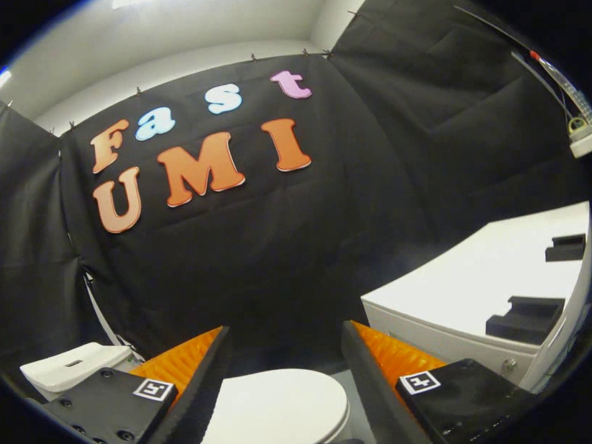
(1) From where this photo was taken, how far away is the point at (308, 106) (centimeters)?
Solution: 86.8
(2) What's the distance to the point at (326, 184) from the camera position (centimeters)?
Solution: 83.0
(3) The point at (250, 98): less than 34 cm from camera? Write 1 for yes and 0 for no.
Solution: 0
(4) Please tell me the depth of the point at (214, 106) as seen from the camera. Answer in centimeters.
Solution: 78.4
(5) Could you estimate how far the point at (282, 174) is from the camera (centimeters)?
Solution: 81.6
